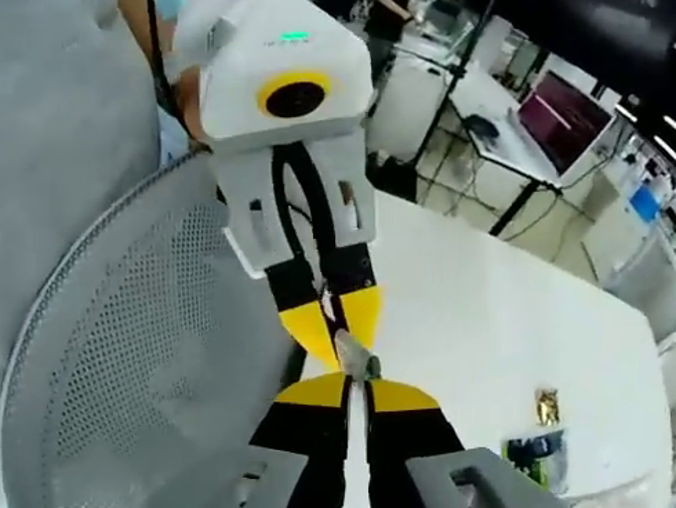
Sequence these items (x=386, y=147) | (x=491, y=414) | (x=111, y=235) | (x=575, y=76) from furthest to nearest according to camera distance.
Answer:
(x=575, y=76)
(x=386, y=147)
(x=491, y=414)
(x=111, y=235)

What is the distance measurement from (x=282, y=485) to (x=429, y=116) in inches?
71.12

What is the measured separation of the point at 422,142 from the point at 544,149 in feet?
3.263

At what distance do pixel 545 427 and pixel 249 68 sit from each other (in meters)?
0.524

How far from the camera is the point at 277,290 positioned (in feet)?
0.441

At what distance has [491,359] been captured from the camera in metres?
0.365

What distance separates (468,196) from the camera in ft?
6.443

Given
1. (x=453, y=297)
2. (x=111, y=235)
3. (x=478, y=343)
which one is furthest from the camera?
(x=453, y=297)

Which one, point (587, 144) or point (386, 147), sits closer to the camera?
point (587, 144)

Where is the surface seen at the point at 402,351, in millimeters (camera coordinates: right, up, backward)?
(80, -123, -348)

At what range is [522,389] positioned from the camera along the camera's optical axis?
1.117 ft

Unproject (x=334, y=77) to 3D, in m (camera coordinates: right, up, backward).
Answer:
(-0.002, 0.060, -0.088)

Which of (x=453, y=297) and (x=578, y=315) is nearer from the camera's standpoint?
(x=453, y=297)

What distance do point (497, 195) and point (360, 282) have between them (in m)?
2.078

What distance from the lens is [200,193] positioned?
18.2 cm

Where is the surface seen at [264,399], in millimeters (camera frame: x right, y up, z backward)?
(-79, -153, -273)

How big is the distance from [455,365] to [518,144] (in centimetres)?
60.0

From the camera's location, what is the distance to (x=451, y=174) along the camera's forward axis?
2.048 meters

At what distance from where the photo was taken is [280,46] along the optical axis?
0.242 ft

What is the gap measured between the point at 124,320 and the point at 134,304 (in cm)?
1.3

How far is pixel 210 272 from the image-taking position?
20.5 centimetres

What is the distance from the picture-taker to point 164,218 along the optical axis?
0.160 metres

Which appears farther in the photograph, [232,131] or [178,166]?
[178,166]
